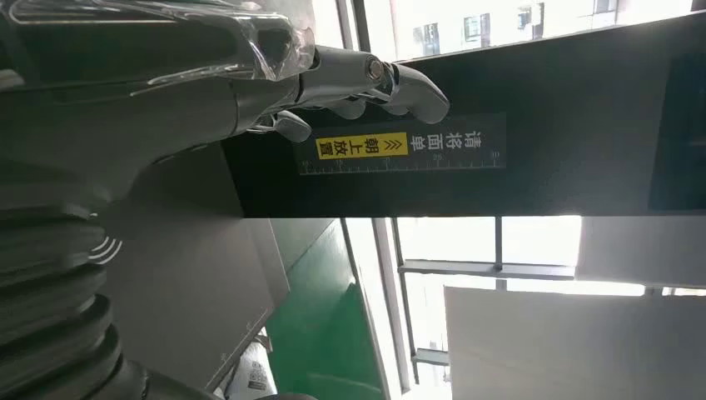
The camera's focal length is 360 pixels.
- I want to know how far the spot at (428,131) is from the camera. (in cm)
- Estimated at 33.2 cm.
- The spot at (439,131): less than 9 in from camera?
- No.
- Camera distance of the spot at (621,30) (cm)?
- 25.5 cm, roughly.
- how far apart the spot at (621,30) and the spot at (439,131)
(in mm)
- About 147 mm, straight-line.
